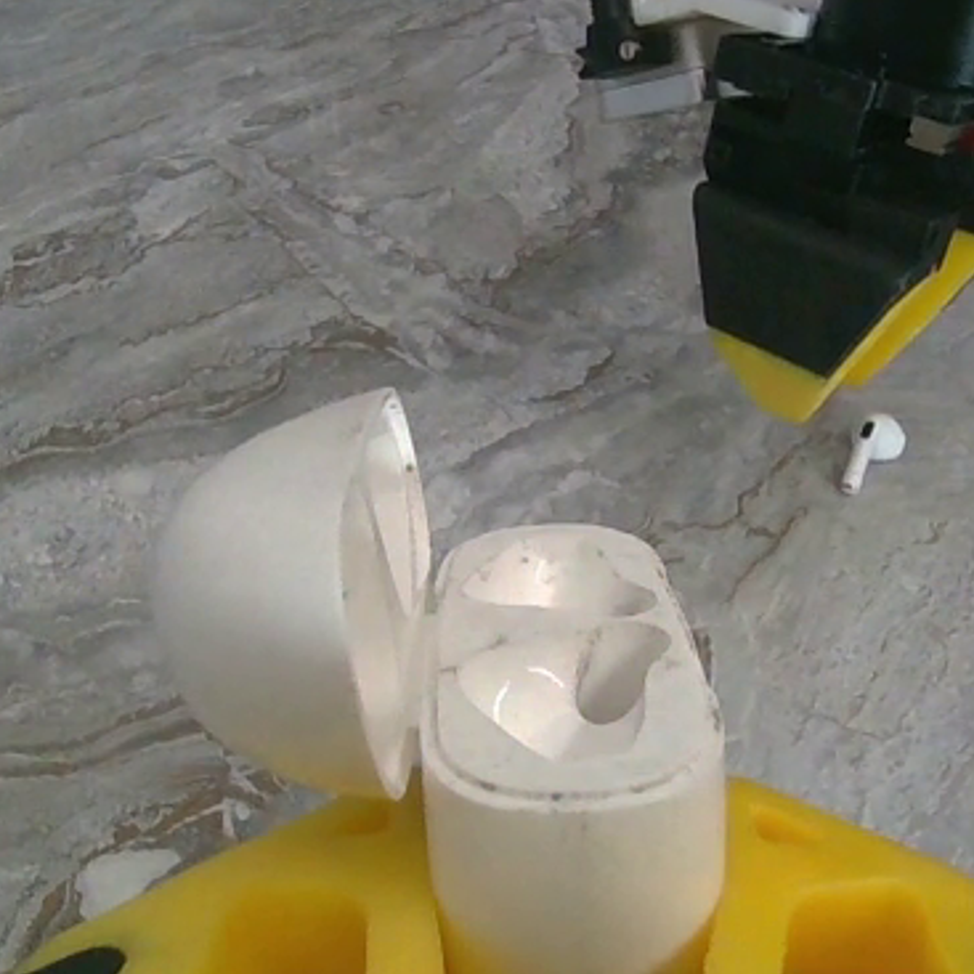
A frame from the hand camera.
Input: Is it accurate to tell a viewer of this photo that the lid sits on the left side of the earbud @ (877, 441)?
Output: yes
Input: If the lid were pushed sideways toward the image's nearest edge, would it go right or left?
Output: left
Input: If the true camera distance of the earbud @ (877, 441) were mistakenly recorded as the distance of the lid, would the recorded value for the lid be too low or too high?
Output: too high
